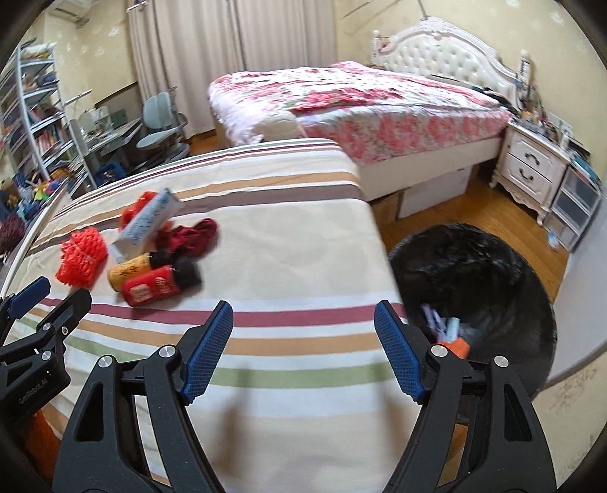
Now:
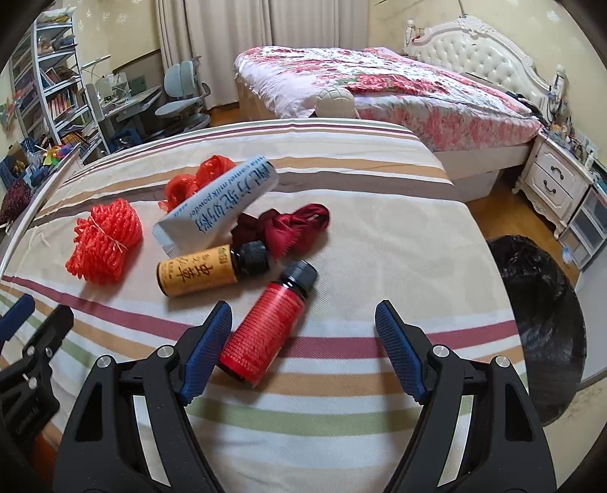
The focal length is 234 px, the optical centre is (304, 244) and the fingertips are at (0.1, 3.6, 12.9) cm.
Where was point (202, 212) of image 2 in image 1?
[133, 231]
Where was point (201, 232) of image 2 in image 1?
[134, 245]
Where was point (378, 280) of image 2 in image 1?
[246, 270]
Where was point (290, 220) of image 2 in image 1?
[188, 232]
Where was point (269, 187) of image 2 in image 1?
[172, 211]
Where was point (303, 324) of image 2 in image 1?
[179, 302]
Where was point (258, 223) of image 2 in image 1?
[166, 236]
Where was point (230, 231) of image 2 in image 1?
[153, 242]
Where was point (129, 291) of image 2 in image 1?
[96, 290]
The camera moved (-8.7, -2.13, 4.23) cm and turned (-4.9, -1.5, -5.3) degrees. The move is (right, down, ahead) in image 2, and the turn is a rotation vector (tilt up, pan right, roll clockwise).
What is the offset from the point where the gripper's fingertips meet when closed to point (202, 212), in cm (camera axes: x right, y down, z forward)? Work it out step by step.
In image 1: (133, 231)
Lens distortion: too large to triangulate
Estimated depth ≈ 13.5 cm
Right of the camera ≈ -6.4 cm
Down from the camera ≈ -2.0 cm
Offset = (right, down, depth) - fingertips = (-6.4, -2.0, 13.5) - (0.1, 3.6, 12.9) = (-6.5, -5.6, 0.6) cm
Between the fingers? no
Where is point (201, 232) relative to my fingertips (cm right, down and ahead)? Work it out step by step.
In image 1: (134, 245)
Lens distortion: too large to triangulate
Estimated depth ≈ 13.7 cm
Right of the camera ≈ -6.5 cm
Down from the camera ≈ -0.8 cm
Offset = (right, down, depth) - fingertips = (-6.5, -0.8, 13.7) - (0.1, 3.6, 12.9) = (-6.6, -4.4, 0.8) cm
Between the fingers? no
